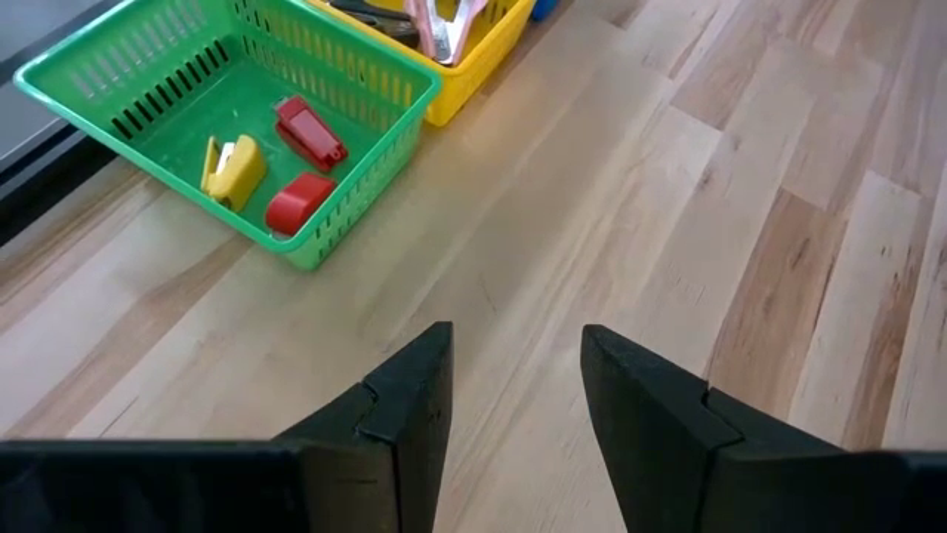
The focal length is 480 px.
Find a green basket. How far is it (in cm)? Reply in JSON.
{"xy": [172, 74], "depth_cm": 25.6}
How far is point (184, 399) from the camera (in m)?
0.209
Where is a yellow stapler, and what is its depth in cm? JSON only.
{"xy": [234, 165], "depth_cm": 23.7}
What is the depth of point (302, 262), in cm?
21.7
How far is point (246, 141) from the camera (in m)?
0.243
